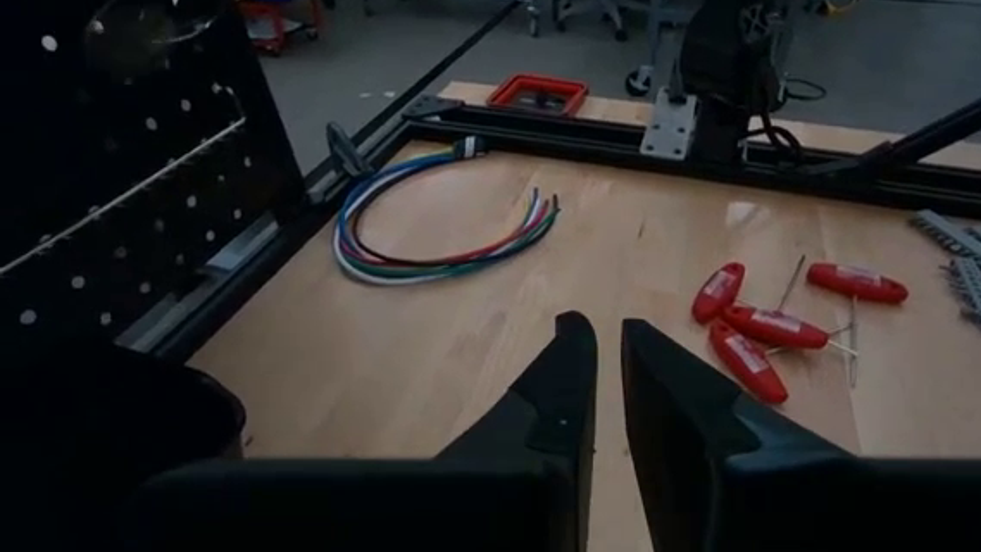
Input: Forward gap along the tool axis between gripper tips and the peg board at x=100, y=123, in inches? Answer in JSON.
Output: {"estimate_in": 10.3}
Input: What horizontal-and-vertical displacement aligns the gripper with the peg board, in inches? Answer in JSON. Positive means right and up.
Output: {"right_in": -11.9, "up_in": 0.4}
